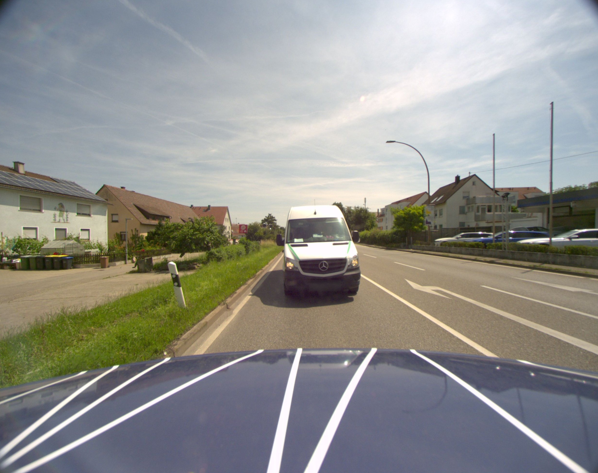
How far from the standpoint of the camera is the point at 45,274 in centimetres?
1585

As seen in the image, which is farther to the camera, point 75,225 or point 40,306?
point 75,225

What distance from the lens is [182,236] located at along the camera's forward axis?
14263 mm

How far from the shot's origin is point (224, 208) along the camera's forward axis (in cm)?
7099

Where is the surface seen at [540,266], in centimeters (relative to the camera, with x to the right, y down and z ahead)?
(1043, 131, 942)

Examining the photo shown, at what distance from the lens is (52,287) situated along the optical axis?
1115 centimetres

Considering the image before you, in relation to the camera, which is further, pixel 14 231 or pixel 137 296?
pixel 14 231

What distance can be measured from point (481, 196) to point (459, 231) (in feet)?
70.2

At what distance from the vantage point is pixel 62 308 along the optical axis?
23.7 ft

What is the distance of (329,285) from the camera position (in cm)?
535

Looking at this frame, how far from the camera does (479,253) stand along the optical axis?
1307 centimetres

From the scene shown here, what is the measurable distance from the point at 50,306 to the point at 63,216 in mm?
22300

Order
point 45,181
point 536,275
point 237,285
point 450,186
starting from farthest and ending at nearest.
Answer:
point 450,186 > point 45,181 > point 536,275 > point 237,285

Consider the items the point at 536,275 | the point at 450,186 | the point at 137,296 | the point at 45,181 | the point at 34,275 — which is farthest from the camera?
the point at 450,186

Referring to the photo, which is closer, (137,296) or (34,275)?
(137,296)

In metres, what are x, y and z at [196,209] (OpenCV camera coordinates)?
(-32.75, -8.52, 70.37)

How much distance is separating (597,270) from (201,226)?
61.6 feet

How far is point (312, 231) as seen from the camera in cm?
735

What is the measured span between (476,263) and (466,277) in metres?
4.69

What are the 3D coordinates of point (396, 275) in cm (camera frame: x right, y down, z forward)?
(398, 158, 895)

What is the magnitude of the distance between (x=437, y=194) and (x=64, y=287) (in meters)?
55.8

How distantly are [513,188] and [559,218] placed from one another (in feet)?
184

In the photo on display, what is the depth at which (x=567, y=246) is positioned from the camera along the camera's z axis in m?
10.6
